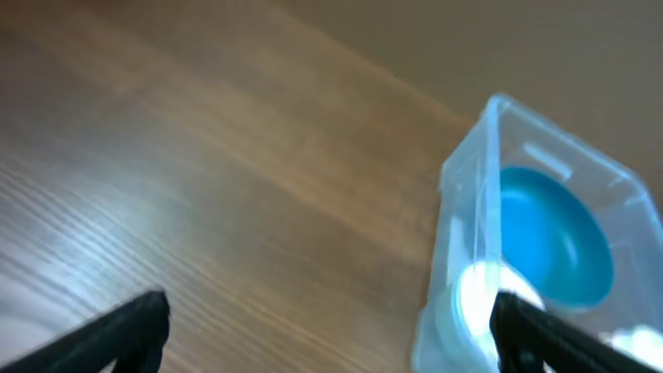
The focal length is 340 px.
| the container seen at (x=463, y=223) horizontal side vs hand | right |
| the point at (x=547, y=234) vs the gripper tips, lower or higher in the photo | higher |
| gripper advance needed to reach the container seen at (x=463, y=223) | 10.9 inches |
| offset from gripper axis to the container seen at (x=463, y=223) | right by 6.3 inches, down by 5.8 inches |
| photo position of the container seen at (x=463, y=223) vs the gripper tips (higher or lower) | higher |
